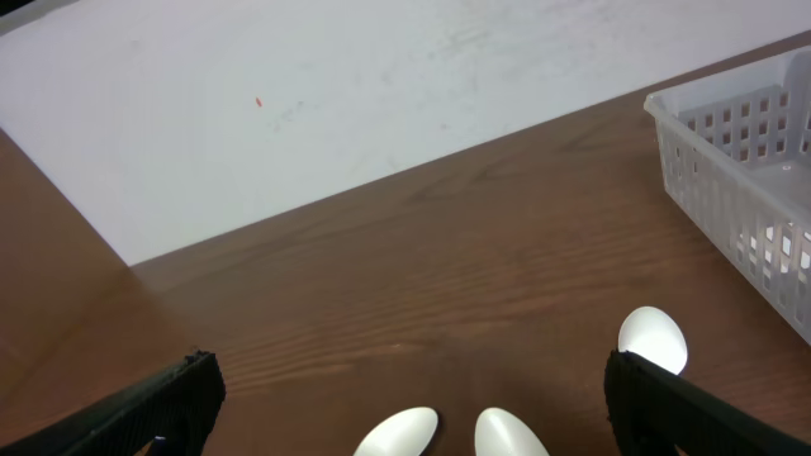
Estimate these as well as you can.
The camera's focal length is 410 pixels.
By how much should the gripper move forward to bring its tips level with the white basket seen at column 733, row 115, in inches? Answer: 10.5 in
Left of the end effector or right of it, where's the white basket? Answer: Right
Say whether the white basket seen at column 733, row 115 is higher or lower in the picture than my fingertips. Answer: Higher
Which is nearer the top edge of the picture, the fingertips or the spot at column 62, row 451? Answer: The fingertips
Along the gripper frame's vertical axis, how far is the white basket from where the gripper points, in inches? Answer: Up by 0.4 in
